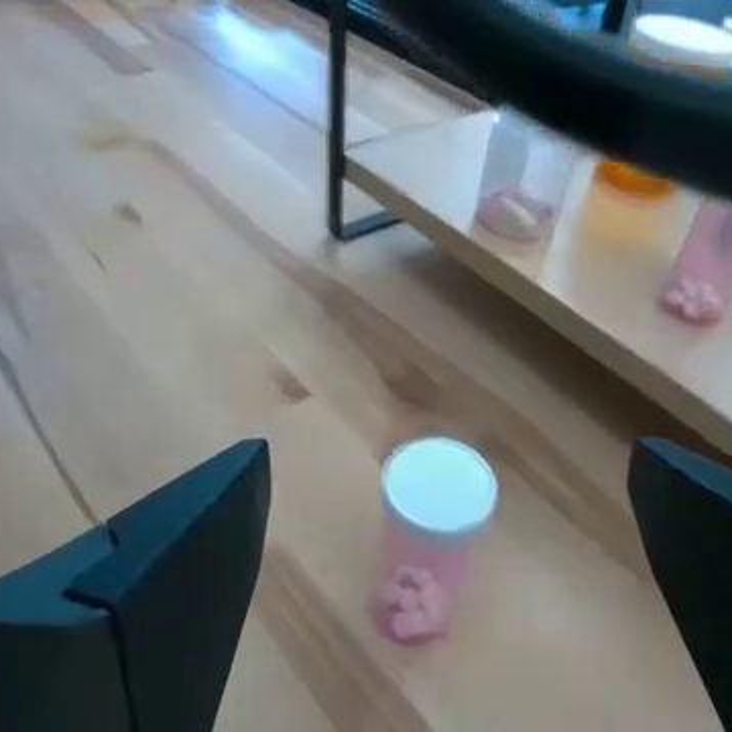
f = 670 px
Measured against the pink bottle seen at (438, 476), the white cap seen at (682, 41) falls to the right in the image.
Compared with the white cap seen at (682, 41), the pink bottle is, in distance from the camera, closer.
